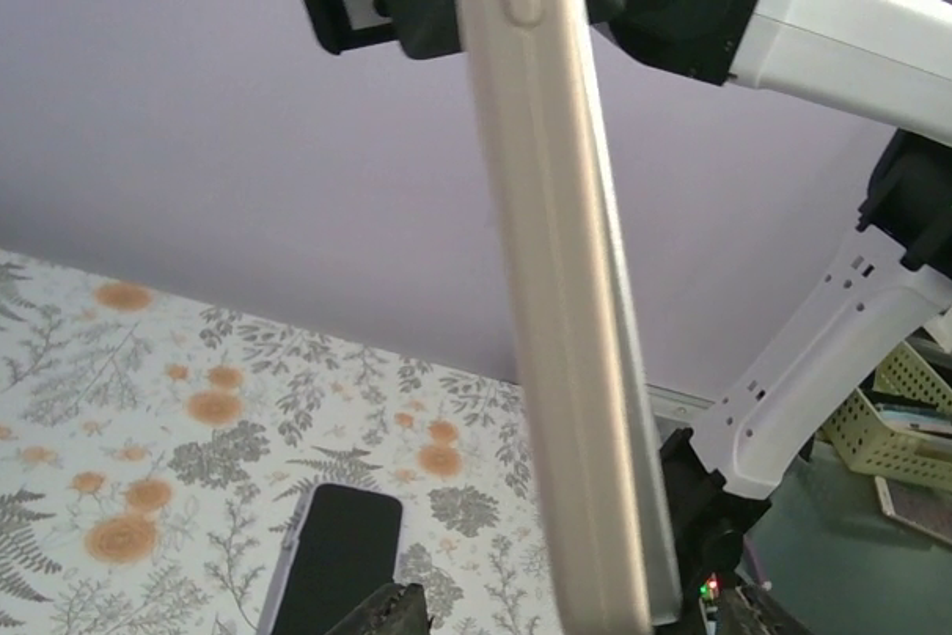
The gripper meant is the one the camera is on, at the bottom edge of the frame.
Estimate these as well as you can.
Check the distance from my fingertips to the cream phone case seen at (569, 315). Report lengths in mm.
44 mm
